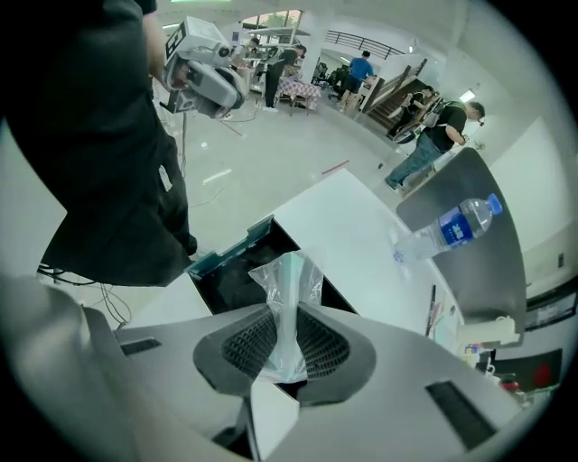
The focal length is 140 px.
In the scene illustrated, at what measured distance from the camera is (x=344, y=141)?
1924mm

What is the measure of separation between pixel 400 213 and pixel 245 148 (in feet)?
5.184

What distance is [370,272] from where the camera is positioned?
23.8cm

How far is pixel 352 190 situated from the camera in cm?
32.6

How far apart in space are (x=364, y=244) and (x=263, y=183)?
1.115 meters

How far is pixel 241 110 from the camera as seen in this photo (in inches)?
68.07

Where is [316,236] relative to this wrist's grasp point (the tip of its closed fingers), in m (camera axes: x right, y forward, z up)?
(0.058, 0.140, 0.046)

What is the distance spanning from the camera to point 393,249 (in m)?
0.274

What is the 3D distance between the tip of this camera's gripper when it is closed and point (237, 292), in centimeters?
9.7

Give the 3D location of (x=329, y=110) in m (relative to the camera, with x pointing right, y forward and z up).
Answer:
(0.918, 2.427, 2.807)

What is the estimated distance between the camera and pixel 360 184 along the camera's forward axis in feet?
1.143

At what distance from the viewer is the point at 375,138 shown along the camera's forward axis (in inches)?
90.33

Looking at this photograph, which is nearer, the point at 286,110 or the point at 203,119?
the point at 203,119

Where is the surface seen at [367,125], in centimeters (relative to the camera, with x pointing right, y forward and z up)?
(176.2, 235.7, 242.6)

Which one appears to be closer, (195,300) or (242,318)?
(242,318)

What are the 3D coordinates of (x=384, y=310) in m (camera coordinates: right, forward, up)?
(0.182, 0.209, -0.149)

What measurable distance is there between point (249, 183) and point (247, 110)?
173.3 cm

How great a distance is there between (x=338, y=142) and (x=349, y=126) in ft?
3.165

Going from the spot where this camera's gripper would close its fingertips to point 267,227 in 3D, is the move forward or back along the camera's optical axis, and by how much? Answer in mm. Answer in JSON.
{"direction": "forward", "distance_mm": 93}

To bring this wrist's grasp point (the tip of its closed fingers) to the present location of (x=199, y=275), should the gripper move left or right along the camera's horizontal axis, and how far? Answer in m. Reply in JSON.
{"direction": "left", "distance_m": 0.111}

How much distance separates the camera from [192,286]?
170 mm

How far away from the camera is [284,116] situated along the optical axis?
1.863 metres

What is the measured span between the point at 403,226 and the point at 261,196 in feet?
3.383

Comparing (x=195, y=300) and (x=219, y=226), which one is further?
(x=219, y=226)

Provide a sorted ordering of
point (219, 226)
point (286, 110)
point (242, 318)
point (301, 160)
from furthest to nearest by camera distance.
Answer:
1. point (286, 110)
2. point (301, 160)
3. point (219, 226)
4. point (242, 318)

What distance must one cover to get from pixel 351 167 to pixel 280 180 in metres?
1.082

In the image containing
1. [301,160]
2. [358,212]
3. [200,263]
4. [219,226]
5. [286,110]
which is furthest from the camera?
[286,110]
